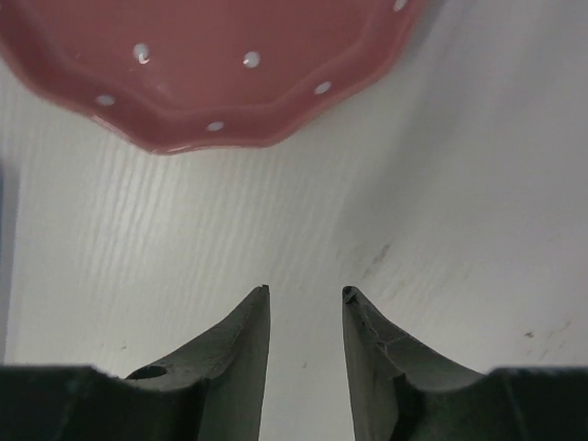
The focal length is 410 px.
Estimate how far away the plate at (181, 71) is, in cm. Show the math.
Actual size ≈ 14.6 cm
Edges: (16, 73), (385, 73)
Size in pixels = 385 - 16 = 369 px
Depth = focal length × actual size / size in pixels = 410 × 14.6 / 369 = 16.2 cm
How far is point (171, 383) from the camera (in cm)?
6.5
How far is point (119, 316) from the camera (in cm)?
22.6
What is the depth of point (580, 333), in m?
0.22
